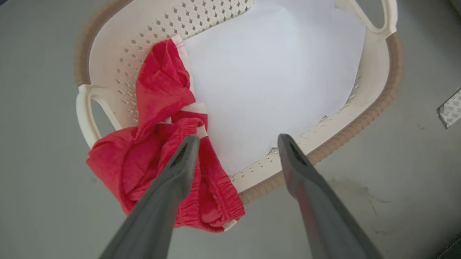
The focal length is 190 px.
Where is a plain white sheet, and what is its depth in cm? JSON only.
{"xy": [275, 59], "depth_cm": 28.2}
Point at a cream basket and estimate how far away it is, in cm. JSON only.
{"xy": [178, 3], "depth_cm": 23.0}
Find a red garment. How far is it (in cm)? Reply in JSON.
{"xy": [130, 155], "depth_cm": 17.3}
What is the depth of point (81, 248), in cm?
33.0
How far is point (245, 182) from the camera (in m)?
0.201
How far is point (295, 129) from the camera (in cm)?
25.6
